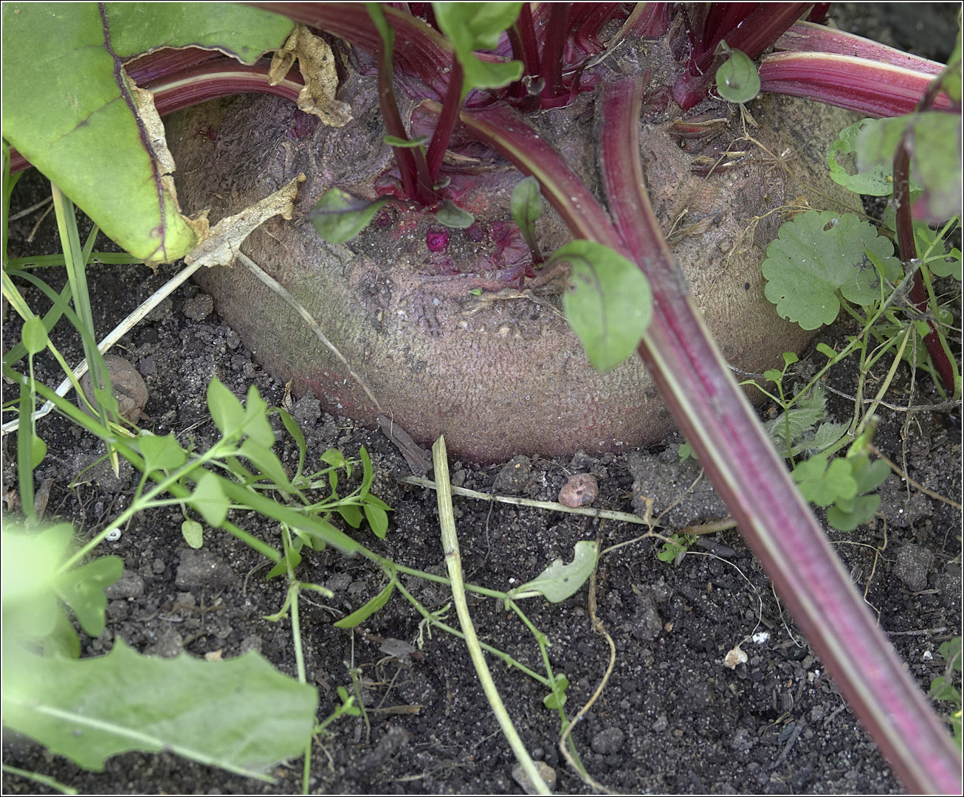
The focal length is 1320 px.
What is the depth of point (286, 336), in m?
0.291
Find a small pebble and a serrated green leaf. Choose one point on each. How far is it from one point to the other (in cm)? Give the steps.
Small pebble: at (119, 387), depth ≈ 28.9 cm
Serrated green leaf: at (824, 266), depth ≈ 28.5 cm
Offset in the image plane ≈ 15.6 cm
Depth offset = 28.9 - 28.5 = 0.4 cm
Distance = √(offset in the image plane² + depth offset²) = √(15.6² + 0.4²) = 15.6 cm
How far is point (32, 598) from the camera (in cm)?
22.1
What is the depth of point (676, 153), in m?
0.277
